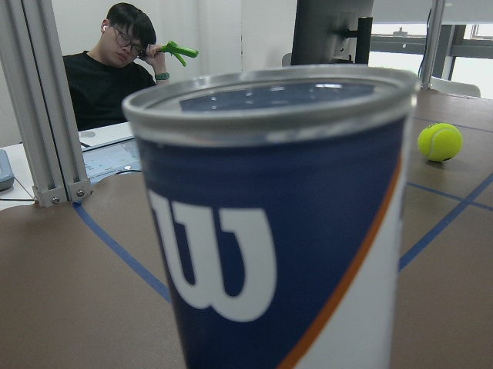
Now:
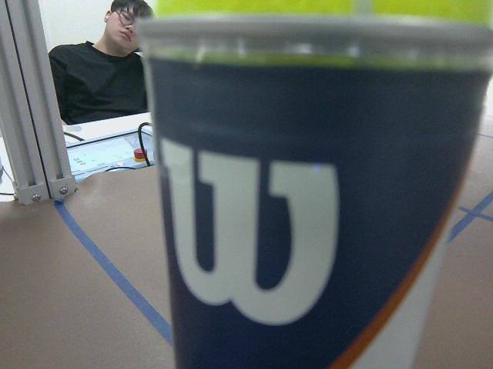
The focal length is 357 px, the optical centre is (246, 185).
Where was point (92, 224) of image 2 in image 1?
[109, 223]
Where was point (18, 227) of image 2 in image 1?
[41, 228]
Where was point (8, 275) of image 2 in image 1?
[38, 271]
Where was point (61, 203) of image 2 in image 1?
[79, 204]
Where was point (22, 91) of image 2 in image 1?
[41, 102]
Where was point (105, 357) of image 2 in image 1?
[135, 337]
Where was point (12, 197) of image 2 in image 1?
[31, 201]
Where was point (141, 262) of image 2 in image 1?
[159, 255]
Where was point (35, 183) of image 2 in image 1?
[54, 186]
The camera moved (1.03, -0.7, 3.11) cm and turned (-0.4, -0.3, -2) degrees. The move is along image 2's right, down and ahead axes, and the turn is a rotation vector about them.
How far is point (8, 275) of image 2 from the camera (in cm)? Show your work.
Match in image 1: (38, 271)
Lens distortion: small
With the camera's turn undone = (38, 271) rotated by (0.4, 0.3, 2) degrees = (38, 261)
Parallax in x = 38 - 8 = 30 px
Pixels from centre = 38 - 246 = -208 px
Depth = (focal length · move right - pixels from centre · move ahead) / parallax = (357 · 1.03 - (-208) · 3.11) / 30 = (367.71 - (-646.88)) / 30 = 1014.59 / 30 = 33.8 cm
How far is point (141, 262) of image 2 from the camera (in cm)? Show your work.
Match in image 1: (159, 255)
Lens distortion: small
With the camera's turn undone = (159, 255) rotated by (0.4, 0.3, 2) degrees = (159, 249)
Parallax in x = 159 - 141 = 18 px
Pixels from centre = 159 - 246 = -87 px
Depth = (focal length · move right - pixels from centre · move ahead) / parallax = (357 · 1.03 - (-87) · 3.11) / 18 = (367.71 - (-270.57)) / 18 = 638.28 / 18 = 35.5 cm
